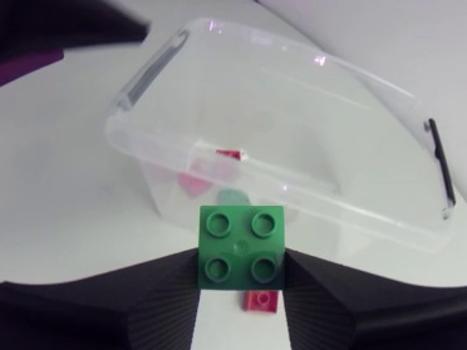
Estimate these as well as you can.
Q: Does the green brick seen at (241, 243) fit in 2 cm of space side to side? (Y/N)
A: N
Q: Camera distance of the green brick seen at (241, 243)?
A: 10.3 cm
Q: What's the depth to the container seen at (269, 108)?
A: 33.7 cm
